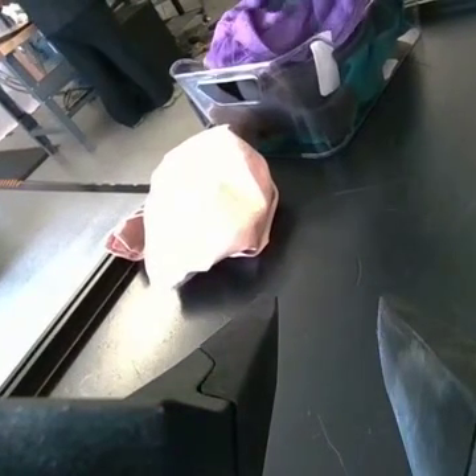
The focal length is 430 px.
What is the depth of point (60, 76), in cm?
331.9
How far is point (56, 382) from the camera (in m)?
0.35
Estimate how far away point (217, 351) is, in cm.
7.3
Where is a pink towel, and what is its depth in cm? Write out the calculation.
Location: (204, 205)
Endpoints: (149, 280), (256, 150)
Apparent size = √((256 - 149)² + (280 - 150)²) = 168 px
Real size ≈ 14.2 cm
Depth = focal length × real size / apparent size = 430 × 14.2 / 168 = 36.3 cm
